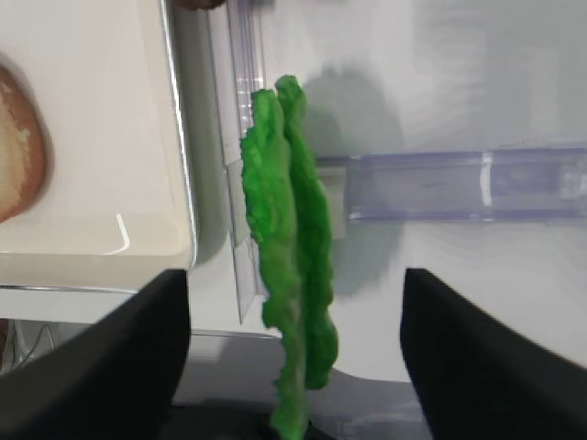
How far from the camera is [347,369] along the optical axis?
0.26m

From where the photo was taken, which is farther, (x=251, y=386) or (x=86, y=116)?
(x=251, y=386)

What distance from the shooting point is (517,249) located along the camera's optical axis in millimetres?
218

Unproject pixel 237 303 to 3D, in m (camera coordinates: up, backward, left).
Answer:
(-0.056, -0.257, 0.034)

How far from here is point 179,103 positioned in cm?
20.9

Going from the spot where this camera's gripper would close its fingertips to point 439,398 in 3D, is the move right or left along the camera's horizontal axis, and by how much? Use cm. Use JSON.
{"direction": "right", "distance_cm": 3.1}

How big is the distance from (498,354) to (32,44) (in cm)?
25.4

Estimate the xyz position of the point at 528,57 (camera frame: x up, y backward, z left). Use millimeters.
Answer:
(63, -193, -99)

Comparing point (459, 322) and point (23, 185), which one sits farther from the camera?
point (23, 185)

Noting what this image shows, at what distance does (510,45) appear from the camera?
0.632ft

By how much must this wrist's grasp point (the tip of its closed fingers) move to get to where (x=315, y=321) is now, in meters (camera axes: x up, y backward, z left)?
(-0.010, -0.016, -0.006)

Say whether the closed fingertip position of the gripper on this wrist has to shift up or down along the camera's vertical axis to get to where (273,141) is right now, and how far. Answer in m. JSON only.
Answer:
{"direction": "up", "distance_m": 0.044}

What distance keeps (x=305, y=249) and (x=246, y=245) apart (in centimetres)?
10.7

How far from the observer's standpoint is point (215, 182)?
23.7 cm

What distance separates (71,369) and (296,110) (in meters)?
0.10

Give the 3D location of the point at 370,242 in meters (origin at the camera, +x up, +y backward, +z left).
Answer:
(-0.019, -0.231, -0.038)

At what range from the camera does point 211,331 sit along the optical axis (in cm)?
27.5

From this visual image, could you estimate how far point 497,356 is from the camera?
0.08 metres

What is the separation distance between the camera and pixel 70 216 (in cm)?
25.8

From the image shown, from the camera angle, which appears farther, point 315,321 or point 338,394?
point 338,394

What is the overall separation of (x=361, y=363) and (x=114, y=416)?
0.654ft

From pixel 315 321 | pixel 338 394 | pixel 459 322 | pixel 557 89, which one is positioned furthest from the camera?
pixel 338 394

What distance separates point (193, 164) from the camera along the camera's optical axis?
0.773ft

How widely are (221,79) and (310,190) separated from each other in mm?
108

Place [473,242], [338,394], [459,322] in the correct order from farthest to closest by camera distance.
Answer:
1. [338,394]
2. [473,242]
3. [459,322]

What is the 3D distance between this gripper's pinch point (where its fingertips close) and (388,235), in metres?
0.12

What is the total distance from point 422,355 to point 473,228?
0.423 ft
